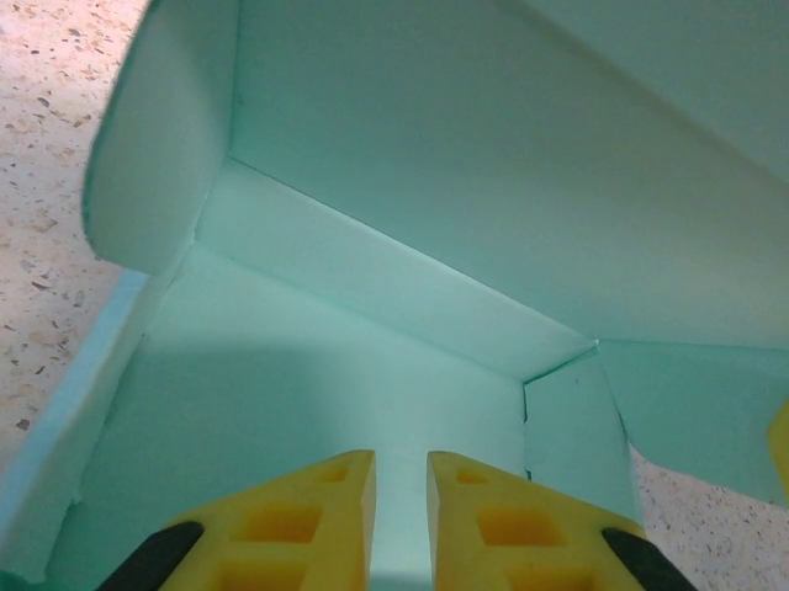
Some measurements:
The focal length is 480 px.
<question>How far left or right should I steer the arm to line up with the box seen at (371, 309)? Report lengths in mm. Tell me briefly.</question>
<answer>For the box seen at (371, 309): 10 mm left.</answer>
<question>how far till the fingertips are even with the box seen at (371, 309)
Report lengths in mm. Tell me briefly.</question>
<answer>About 75 mm, forward only.</answer>
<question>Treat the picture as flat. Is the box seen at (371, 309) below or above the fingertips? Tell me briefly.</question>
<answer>In the picture, the box seen at (371, 309) is above the fingertips.</answer>
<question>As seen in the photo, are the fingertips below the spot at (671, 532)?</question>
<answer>No.</answer>
